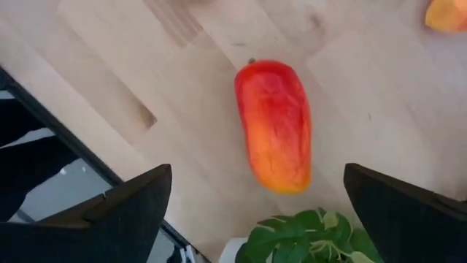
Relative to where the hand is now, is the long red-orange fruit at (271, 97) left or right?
right
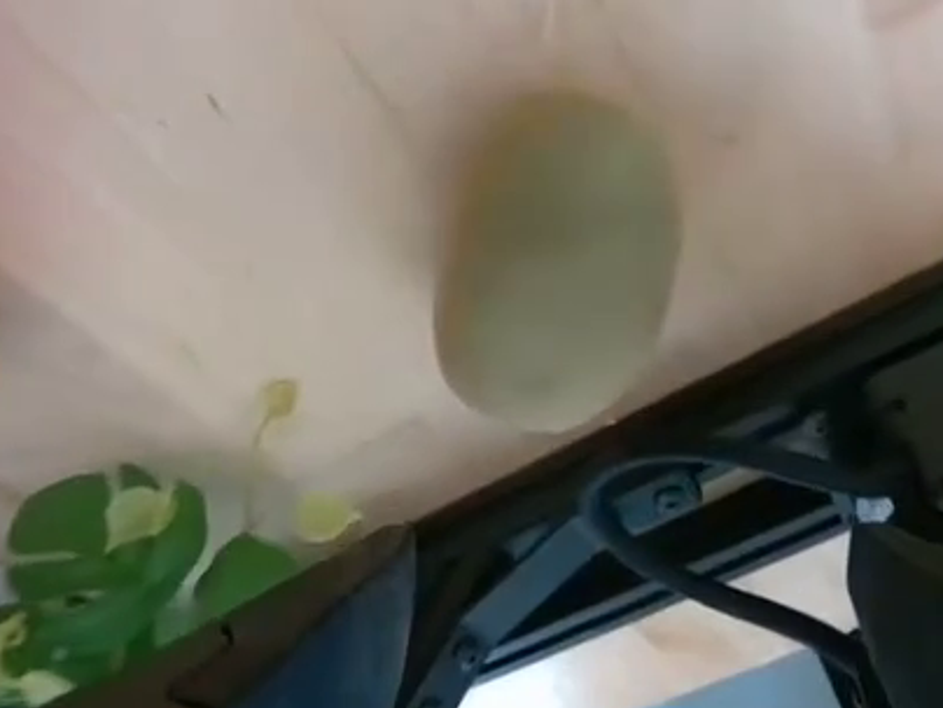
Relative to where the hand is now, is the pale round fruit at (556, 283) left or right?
left
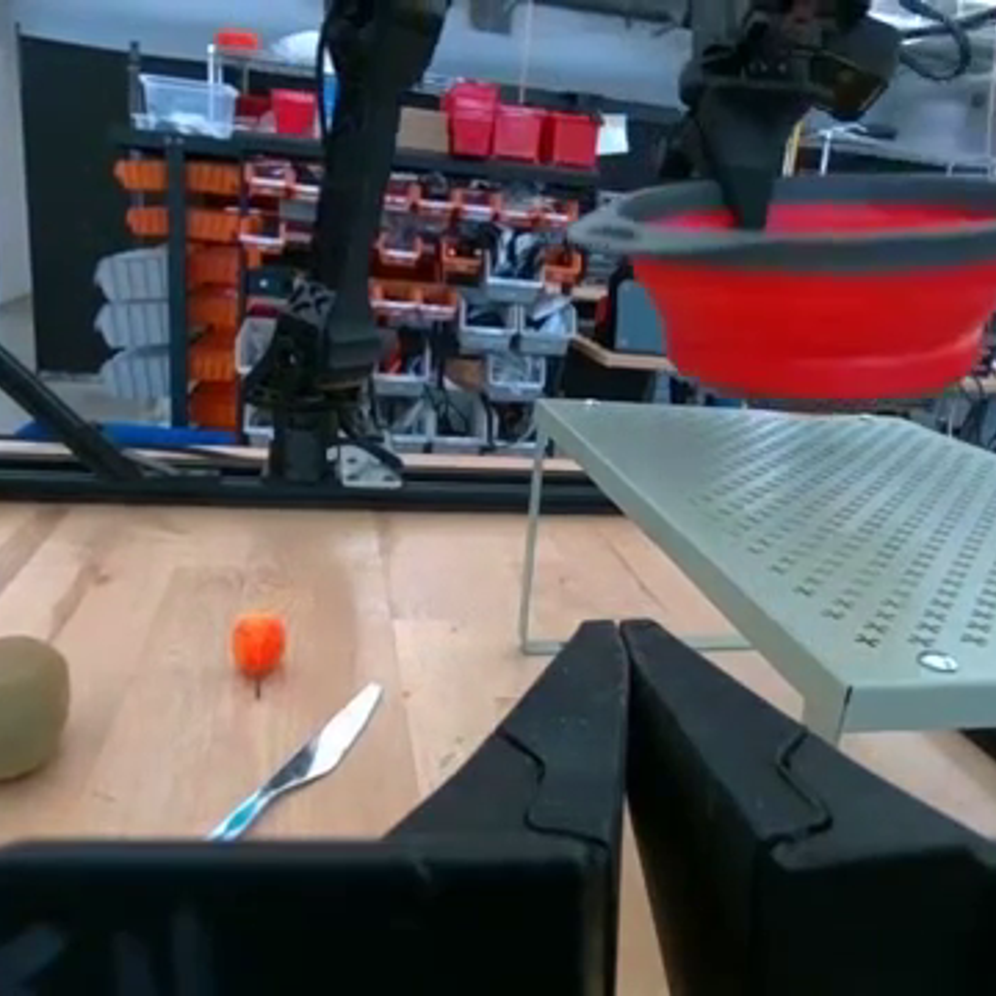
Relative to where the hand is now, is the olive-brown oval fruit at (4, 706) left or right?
left
